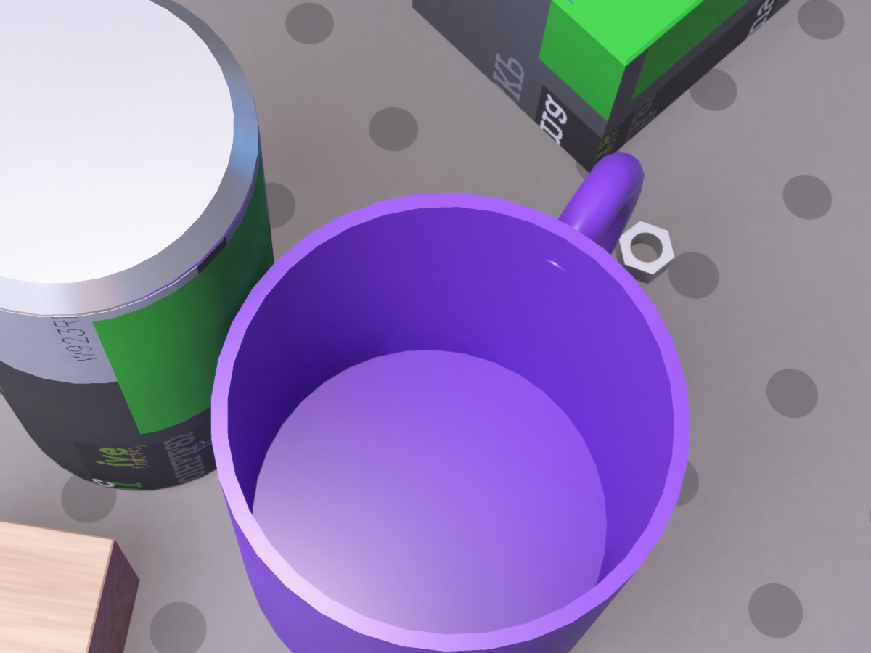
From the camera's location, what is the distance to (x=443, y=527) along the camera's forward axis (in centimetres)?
36.6

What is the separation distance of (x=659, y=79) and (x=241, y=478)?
14.7 centimetres

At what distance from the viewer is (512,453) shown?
0.37 m

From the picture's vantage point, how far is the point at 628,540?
0.32 metres

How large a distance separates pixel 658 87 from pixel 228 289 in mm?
151

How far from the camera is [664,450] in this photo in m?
0.30

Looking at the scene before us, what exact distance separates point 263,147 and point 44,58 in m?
0.13

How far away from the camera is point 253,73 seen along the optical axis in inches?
16.18

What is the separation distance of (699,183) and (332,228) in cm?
13.9

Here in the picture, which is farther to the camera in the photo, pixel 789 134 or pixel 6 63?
pixel 789 134

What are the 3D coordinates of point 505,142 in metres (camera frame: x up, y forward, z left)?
(0.048, 0.408, -0.018)

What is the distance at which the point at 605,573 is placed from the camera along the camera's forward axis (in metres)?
0.34

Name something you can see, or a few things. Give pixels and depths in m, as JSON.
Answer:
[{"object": "can", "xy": [123, 231], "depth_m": 0.260}]

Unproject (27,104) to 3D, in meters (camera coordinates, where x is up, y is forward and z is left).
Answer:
(0.038, 0.268, 0.070)

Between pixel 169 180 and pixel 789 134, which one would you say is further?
pixel 789 134

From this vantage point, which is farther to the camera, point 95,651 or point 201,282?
point 95,651

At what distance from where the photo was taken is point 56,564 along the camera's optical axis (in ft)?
1.05

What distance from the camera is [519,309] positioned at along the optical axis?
34.5 centimetres
